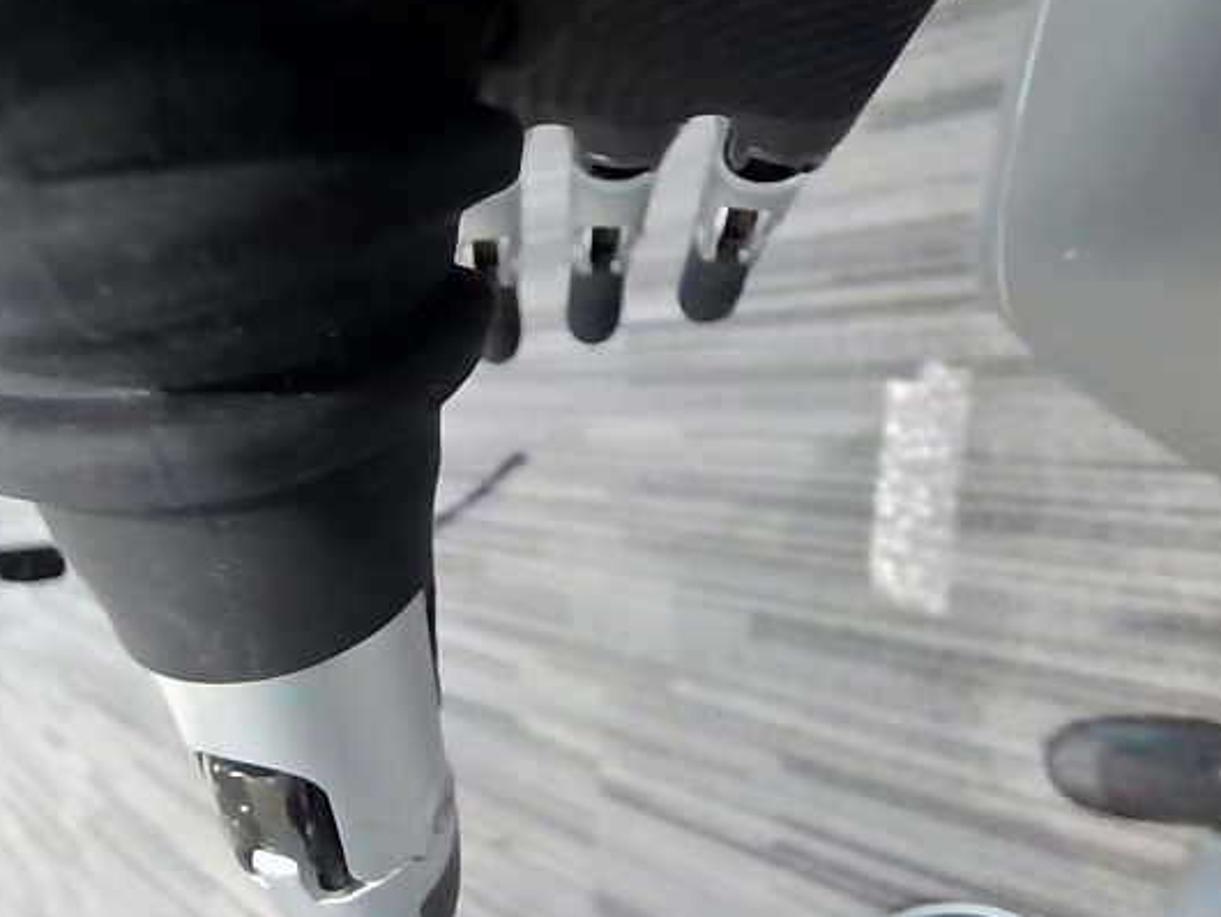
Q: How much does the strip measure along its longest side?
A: The actual length of the strip is close to 0.208 m.
